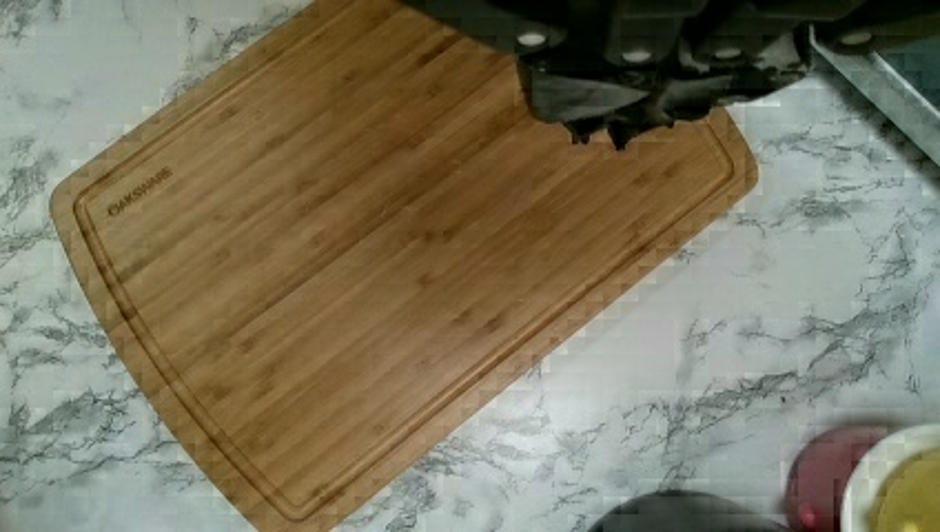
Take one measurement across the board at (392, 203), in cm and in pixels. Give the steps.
Actual span ≈ 29.1 cm
Endpoints: (261, 41), (525, 367)
Span in pixels = √((525 − 261)² + (367 − 41)²) = 419 px
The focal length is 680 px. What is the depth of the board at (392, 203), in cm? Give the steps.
Distance from the camera = focal length × actual span / span in pixels = 680 × 29.1 / 419 = 47.2 cm
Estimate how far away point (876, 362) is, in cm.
45.7
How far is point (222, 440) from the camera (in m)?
0.434
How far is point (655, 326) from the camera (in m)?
0.459
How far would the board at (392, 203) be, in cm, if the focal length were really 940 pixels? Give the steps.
Distance from the camera = focal length × actual span / span in pixels = 940 × 29.1 / 419 = 65.3 cm
